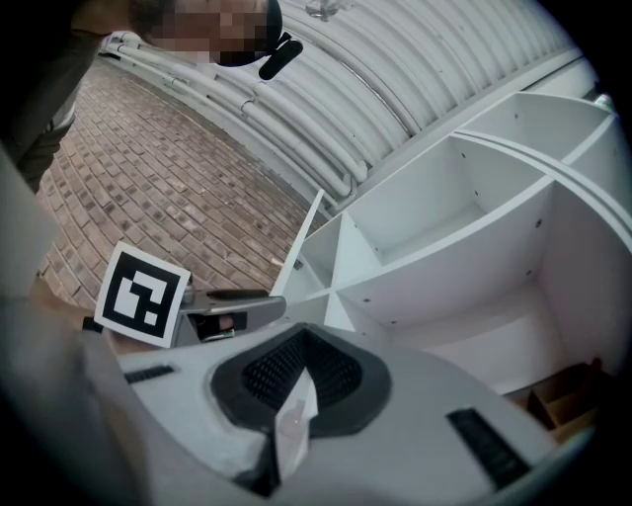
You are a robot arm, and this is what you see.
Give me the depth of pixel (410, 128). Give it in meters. 0.872 m
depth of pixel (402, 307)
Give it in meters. 0.260 m
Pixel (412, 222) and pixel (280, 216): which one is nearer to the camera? pixel (412, 222)
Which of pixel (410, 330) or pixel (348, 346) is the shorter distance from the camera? pixel (348, 346)
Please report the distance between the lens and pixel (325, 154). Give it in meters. 1.114 m
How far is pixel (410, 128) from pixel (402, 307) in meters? 1.420 m
